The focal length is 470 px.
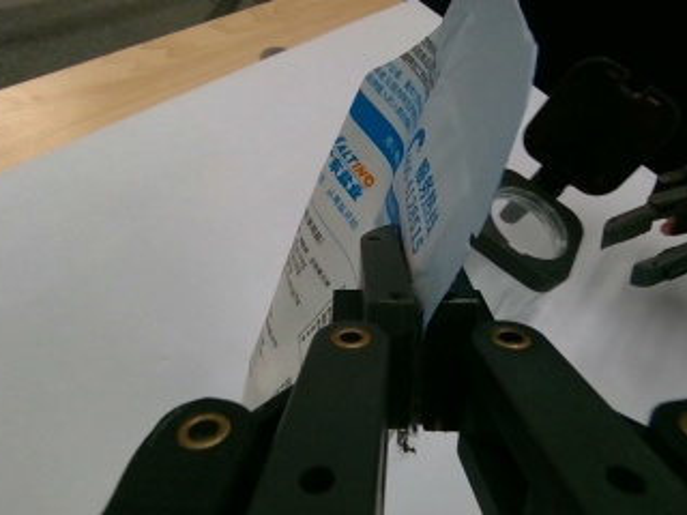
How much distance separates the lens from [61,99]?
365 millimetres

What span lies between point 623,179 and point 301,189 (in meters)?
0.225

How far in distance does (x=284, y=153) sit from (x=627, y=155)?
24.5cm

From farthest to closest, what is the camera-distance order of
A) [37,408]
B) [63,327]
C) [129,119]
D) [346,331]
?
[129,119] > [63,327] > [37,408] > [346,331]

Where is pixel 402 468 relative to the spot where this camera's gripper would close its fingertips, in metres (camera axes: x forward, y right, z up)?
(0.158, 0.022, -0.121)

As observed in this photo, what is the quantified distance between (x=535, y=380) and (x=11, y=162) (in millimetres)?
376

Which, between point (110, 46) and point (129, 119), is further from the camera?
point (110, 46)

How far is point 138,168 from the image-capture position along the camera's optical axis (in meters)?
0.329

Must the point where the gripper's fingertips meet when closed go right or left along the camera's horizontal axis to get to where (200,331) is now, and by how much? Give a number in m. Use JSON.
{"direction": "left", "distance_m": 0.097}

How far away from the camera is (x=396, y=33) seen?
0.531 metres

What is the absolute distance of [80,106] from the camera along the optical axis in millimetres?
367

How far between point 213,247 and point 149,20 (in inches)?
58.04

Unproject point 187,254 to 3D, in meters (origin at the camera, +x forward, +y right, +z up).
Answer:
(0.304, -0.100, 0.002)

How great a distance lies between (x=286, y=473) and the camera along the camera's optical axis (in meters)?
0.050

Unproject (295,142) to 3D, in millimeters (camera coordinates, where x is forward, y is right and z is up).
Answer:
(387, -40, 95)

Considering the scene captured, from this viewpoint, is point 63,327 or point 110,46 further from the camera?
point 110,46

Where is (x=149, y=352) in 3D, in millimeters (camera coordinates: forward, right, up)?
(264, -109, -54)

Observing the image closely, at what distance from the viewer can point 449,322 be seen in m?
0.082

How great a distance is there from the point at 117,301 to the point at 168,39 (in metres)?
0.286

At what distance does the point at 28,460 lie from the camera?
0.221 meters

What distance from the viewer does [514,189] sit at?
31.2 cm

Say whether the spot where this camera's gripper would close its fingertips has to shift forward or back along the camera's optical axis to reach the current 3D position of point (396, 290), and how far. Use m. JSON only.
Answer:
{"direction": "back", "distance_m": 0.026}

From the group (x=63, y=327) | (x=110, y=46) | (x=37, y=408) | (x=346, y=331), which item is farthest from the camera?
(x=110, y=46)

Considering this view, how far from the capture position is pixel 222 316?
28.8 cm

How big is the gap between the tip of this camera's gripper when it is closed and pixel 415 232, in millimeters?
16

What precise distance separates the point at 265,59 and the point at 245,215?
215mm

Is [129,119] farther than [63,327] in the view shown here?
Yes
